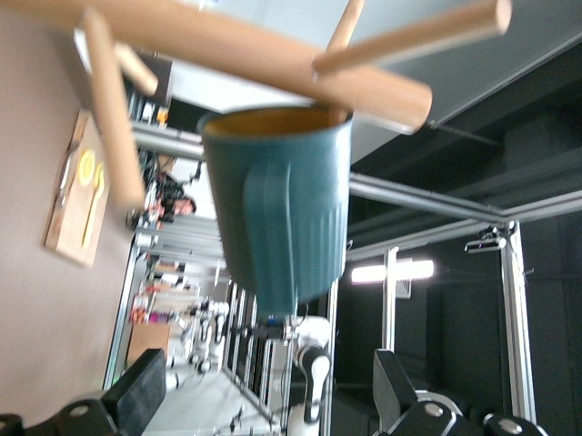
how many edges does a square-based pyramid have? eight edges
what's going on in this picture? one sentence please a blue-green mug hangs on a wooden peg rack in front of the gripper, with a tan surface, metal framing and robot arms in the background.
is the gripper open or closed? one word open
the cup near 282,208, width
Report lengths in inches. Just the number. 2.8
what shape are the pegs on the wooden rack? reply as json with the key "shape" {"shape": "cylindrical"}
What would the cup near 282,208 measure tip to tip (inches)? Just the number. 4.6
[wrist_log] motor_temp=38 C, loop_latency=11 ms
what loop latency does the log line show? 11 ms
